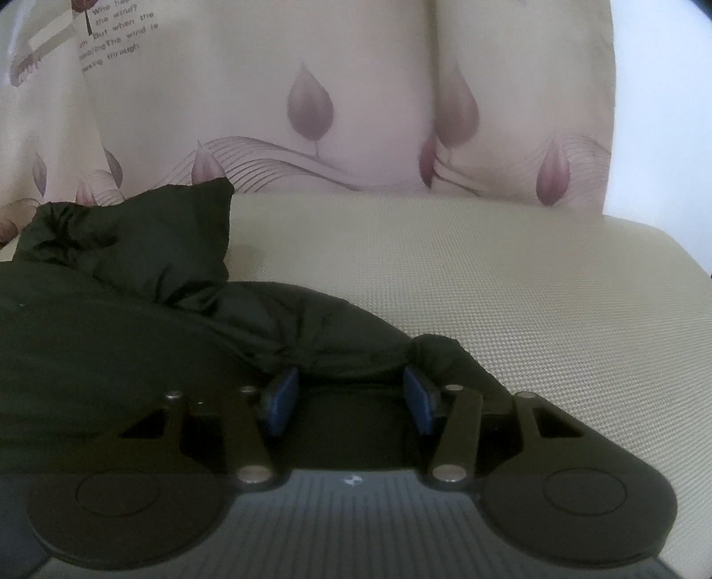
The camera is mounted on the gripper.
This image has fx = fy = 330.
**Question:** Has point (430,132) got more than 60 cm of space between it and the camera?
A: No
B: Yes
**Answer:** A: No

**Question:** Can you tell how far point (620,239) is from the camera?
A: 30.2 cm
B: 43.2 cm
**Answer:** A: 30.2 cm

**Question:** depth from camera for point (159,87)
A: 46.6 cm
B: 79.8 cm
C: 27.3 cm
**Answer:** C: 27.3 cm

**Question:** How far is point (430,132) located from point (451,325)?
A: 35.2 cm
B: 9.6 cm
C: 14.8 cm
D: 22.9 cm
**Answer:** D: 22.9 cm

